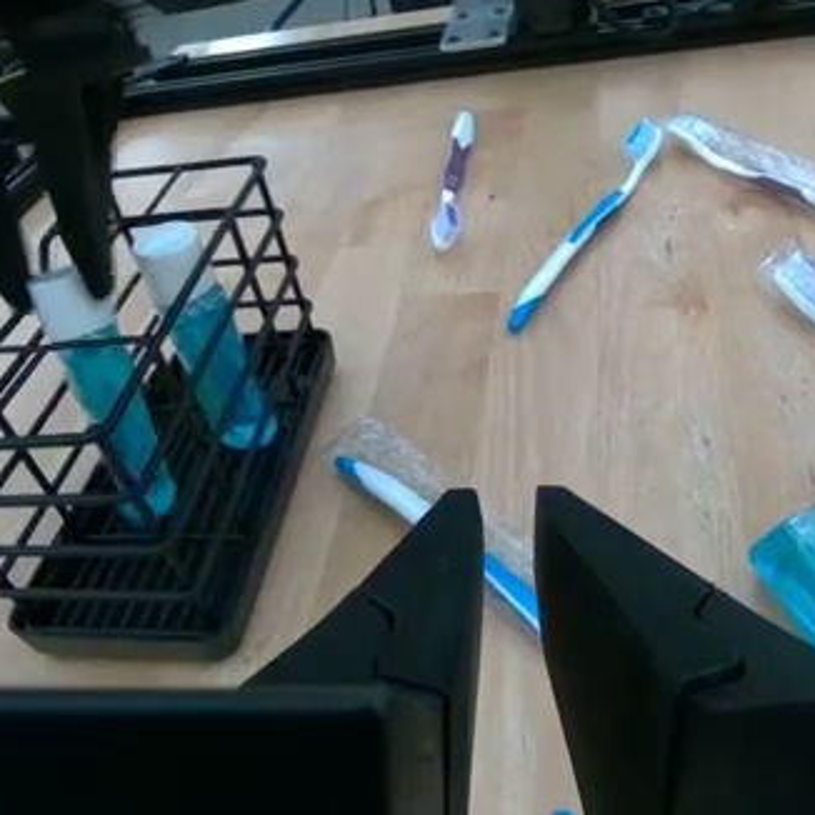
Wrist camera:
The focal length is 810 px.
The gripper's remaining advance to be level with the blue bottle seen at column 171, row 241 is 163 mm.
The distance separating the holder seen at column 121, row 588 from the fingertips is 201 mm.
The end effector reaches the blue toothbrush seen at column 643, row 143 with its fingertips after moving 113 mm right, 21 mm up and 381 mm forward.
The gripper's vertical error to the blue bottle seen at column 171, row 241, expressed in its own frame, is 6 mm up.
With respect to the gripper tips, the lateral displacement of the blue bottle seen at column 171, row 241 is 92 mm left.
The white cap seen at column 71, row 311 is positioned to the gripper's left.
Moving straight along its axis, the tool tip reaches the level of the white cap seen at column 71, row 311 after 152 mm.
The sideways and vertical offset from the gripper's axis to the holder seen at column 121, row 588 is 112 mm left and 104 mm down.
